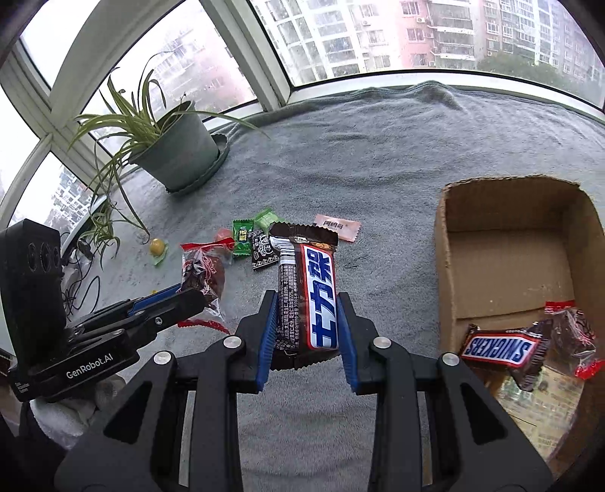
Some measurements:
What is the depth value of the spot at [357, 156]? 27.1 cm
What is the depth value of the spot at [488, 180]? 12.8 cm
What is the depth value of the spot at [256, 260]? 24.0 cm
